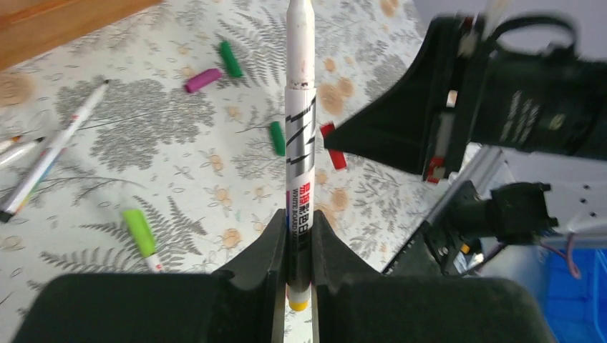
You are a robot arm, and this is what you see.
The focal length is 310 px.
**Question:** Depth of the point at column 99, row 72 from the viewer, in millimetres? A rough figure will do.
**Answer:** 269mm

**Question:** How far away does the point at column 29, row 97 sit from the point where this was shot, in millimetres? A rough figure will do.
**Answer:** 237mm

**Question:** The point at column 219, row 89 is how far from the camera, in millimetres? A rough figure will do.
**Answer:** 334mm

